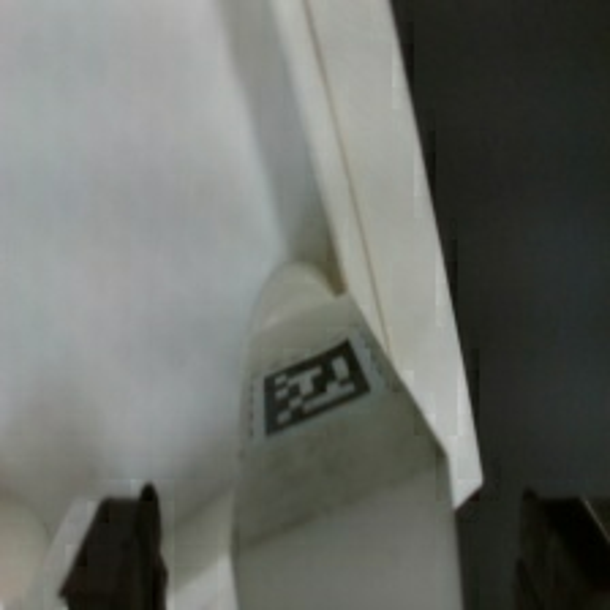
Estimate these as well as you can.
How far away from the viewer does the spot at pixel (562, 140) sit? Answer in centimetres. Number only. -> 15.9
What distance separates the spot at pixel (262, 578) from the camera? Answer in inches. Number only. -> 2.6
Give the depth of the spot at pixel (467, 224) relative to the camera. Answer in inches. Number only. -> 6.3
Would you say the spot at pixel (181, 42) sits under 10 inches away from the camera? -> Yes
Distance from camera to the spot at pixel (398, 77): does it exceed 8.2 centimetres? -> Yes
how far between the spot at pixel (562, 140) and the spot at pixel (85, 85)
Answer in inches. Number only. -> 6.5
